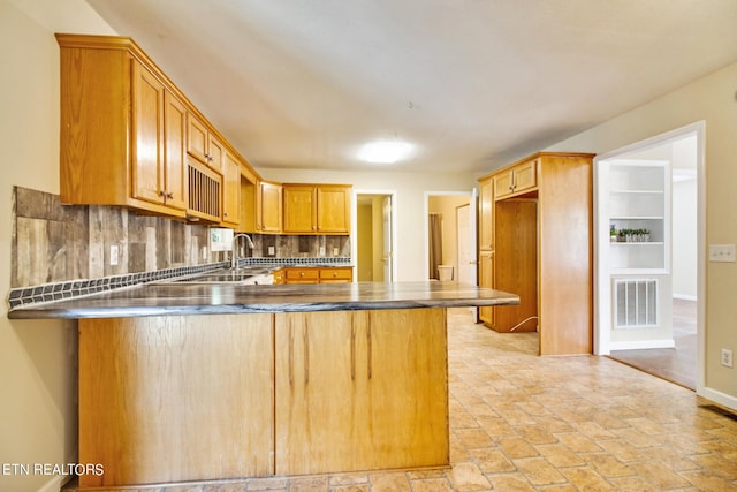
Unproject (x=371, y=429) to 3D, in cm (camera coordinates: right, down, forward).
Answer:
(2, 96, 184)

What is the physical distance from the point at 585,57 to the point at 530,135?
6.00ft

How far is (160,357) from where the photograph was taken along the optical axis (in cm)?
173

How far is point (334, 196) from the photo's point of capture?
568 cm

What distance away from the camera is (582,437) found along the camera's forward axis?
2.20m

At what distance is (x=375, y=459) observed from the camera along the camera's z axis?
184 centimetres

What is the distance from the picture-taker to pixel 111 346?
1.70m

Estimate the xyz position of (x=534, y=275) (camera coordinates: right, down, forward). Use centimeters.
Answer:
(232, 42, 489)

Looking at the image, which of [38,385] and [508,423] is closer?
[38,385]

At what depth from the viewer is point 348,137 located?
418 centimetres

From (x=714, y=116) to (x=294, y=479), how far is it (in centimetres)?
380

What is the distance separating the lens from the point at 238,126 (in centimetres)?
379

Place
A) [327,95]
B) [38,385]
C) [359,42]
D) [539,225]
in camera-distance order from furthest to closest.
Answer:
[539,225]
[327,95]
[359,42]
[38,385]

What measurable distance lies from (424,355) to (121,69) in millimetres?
2093

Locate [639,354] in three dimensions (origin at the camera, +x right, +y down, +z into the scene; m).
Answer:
(2.99, 1.19, 3.86)

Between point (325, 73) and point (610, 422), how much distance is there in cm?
319

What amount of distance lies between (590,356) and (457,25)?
3.58m

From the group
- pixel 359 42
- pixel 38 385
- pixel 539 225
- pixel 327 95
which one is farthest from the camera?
pixel 539 225

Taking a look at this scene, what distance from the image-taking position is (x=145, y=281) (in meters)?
2.50

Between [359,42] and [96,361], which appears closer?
[96,361]

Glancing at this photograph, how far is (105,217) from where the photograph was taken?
6.70ft

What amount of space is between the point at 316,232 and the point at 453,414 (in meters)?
3.76

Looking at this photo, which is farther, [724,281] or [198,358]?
[724,281]
